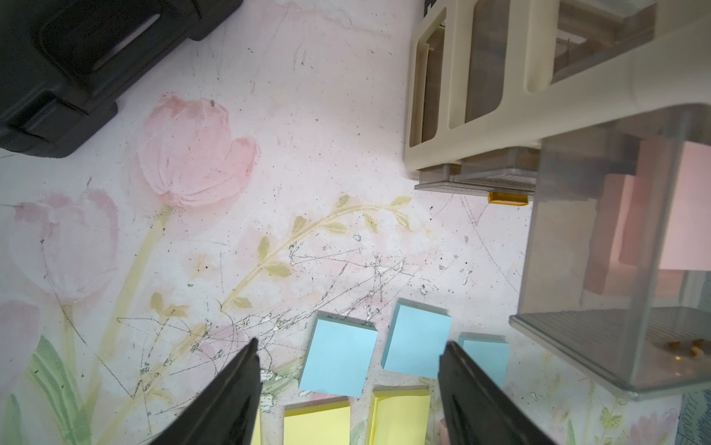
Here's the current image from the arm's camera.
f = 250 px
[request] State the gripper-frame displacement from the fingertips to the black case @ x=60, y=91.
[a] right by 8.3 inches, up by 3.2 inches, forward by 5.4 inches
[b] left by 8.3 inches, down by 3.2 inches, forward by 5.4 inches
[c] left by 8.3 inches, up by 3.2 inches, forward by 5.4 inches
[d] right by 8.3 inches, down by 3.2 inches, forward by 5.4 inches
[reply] [c]
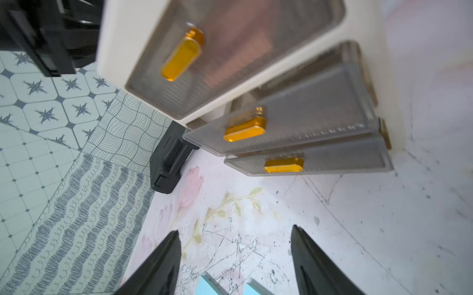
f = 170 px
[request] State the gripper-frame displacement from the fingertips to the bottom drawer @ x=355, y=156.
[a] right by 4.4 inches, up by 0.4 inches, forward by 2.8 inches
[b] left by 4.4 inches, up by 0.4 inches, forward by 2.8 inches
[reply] [a]
